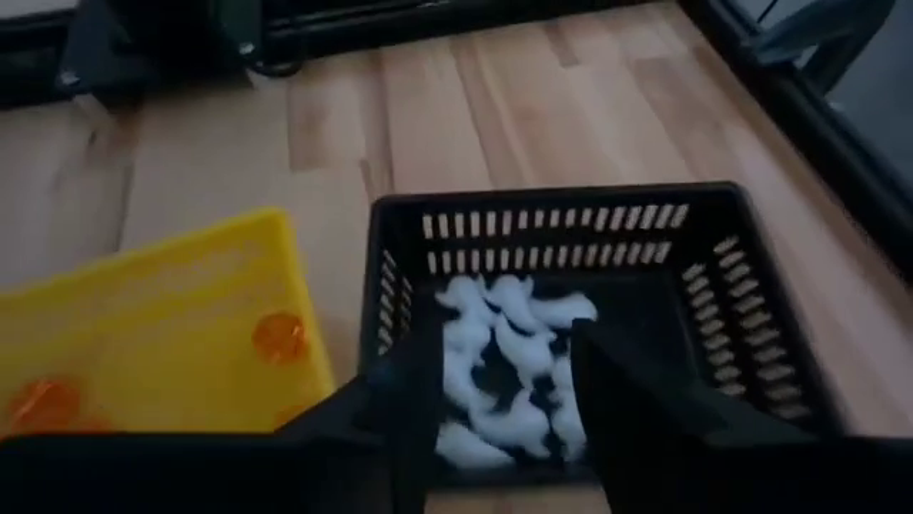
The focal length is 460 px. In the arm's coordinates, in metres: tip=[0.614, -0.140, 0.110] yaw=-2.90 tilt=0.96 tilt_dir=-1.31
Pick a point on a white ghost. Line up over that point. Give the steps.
White ghost: pixel (515, 429)
Where the gripper would land: (492, 434)
Gap right in the image ~ 0.010 m
Gap up in the image ~ 0.003 m
Image right, in the arm's axes = (cos(yaw), sin(yaw)) = (cos(-2.90), sin(-2.90)) = (-0.971, -0.239)
Image up, in the arm's axes = (-sin(yaw), cos(yaw)) = (0.239, -0.971)
Move = gap right * image right + gap up * image up = 0.010 * (-0.971, -0.239) + 0.003 * (0.239, -0.971) = (-0.009, -0.005) m
New position = tip + move = (0.614, -0.140) + (-0.009, -0.005) = (0.605, -0.145) m
Distance to move = sqrt((-0.009)**2 + (-0.005)**2) = 0.010 m
Lined up already (within 0.02 m)? 0.010 < 0.02, so yes
